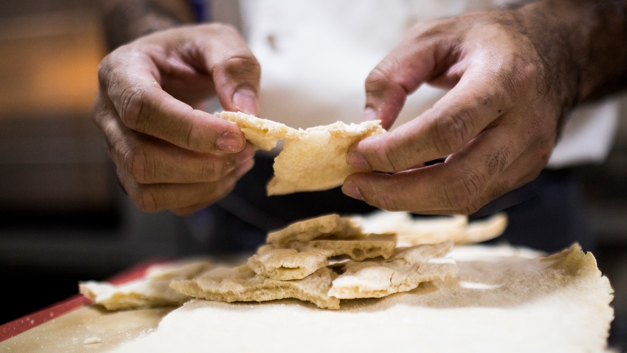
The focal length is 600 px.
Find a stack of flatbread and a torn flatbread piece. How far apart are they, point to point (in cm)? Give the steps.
Stack of flatbread: pixel (311, 264), depth ≈ 30.8 cm
Torn flatbread piece: pixel (259, 286), depth ≈ 31.5 cm
Difference in the image plane ≈ 3.0 cm
Depth difference = 31.5 − 30.8 = 0.7 cm
Total distance = √(difference in the image plane² + depth difference²) = √(3.0² + 0.7²) = 3.1 cm
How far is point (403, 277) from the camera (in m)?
0.310
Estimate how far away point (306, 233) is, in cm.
33.4
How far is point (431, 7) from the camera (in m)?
0.448
